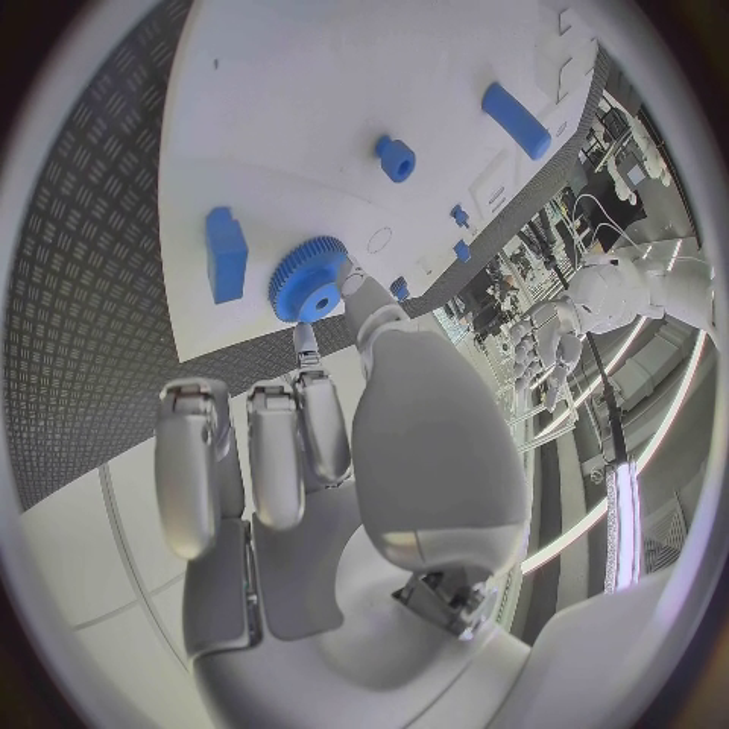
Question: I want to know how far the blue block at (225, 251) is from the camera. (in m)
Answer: About 0.056 m.

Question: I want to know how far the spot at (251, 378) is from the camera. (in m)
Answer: About 0.212 m.

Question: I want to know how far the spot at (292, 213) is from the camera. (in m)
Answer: About 0.087 m.

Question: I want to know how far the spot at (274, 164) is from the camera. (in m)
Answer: About 0.062 m.

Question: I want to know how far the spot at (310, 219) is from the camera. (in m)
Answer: About 0.097 m.

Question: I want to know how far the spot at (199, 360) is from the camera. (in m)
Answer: About 0.132 m.

